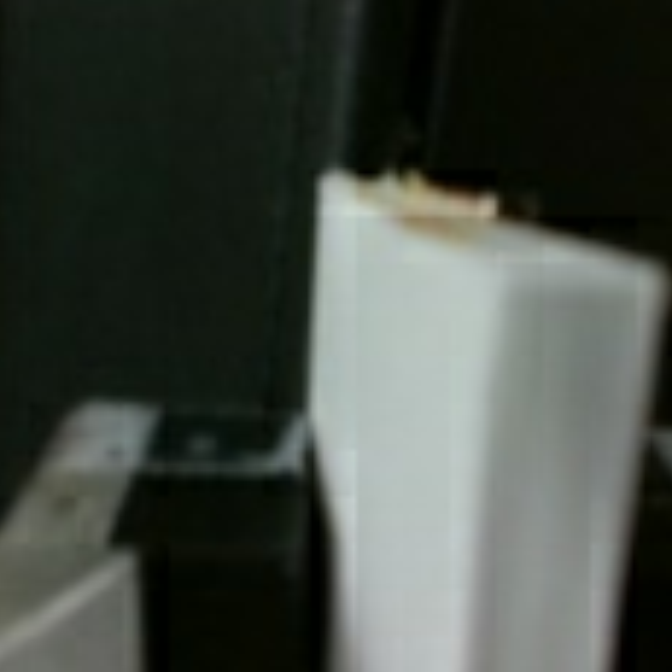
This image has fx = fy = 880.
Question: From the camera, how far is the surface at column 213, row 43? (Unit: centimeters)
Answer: approximately 7.9 cm

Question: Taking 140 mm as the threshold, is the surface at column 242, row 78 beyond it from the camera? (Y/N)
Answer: N

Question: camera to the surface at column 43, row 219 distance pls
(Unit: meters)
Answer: approximately 0.141 m

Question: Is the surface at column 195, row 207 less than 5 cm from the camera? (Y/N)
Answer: N

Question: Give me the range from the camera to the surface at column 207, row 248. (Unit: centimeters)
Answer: approximately 8.0 cm

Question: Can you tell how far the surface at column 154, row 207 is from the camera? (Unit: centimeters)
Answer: approximately 9.2 cm

